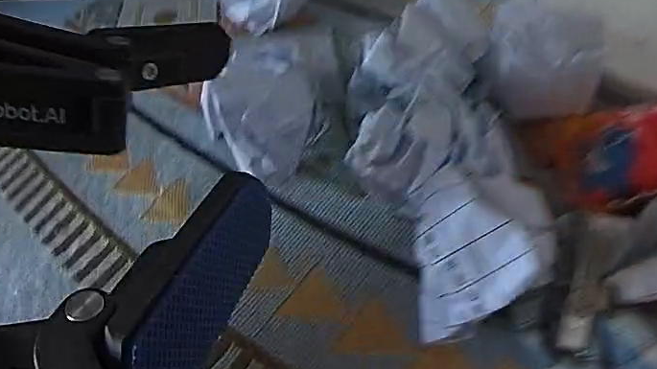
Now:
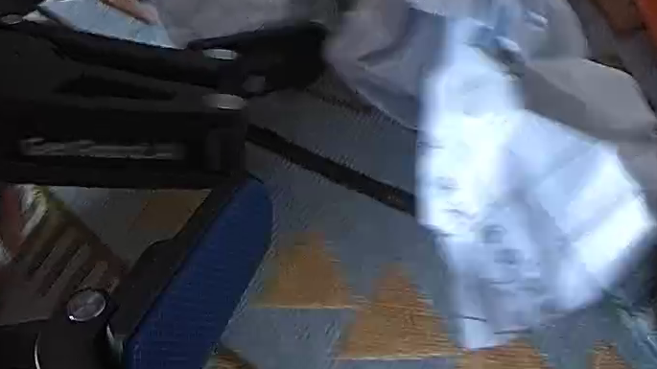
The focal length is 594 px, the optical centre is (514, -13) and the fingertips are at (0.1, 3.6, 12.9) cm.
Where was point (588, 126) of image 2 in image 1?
[511, 216]
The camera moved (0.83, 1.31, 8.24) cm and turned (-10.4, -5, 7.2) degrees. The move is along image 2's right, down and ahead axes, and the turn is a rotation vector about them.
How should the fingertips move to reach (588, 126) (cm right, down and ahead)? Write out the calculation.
Same point in image 1: (511, 216)
Lens distortion: too large to triangulate
Depth ≈ 10.0 cm
Right of the camera = (x − centre x) × depth / focal length = (588 − 514) × 10.0 / 594 = 1.2 cm
Down from the camera = (y − centre y) × depth / focal length = (126 − (-13)) × 10.0 / 594 = 2.3 cm
From the fingertips = (right, down, depth) − fingertips = (1.2, 2.3, 10.0) − (0.1, 3.6, 12.9) = (1.1, -1.3, -2.9) cm
If I closed now, would that point be between the fingertips? no
